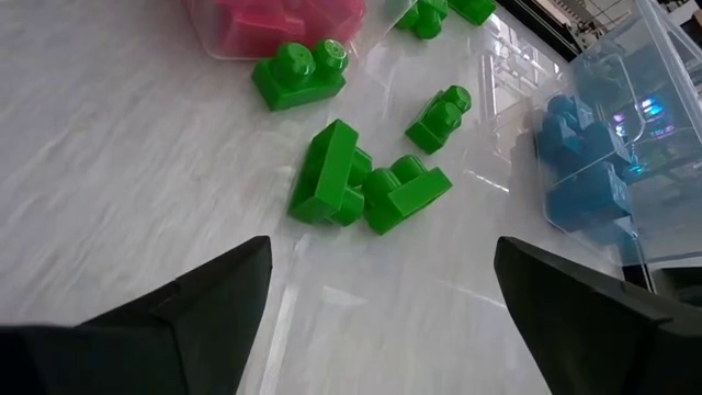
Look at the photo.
the small green studded plastic brick near (422,20) or the green block near (298,78) farther away: small green studded plastic brick
the green block near (298,78) span across (m): 0.041
the green block near (298,78) to the small green studded plastic brick near (422,20) straight line (m): 0.208
length estimate for the green block near (298,78) (m): 0.068
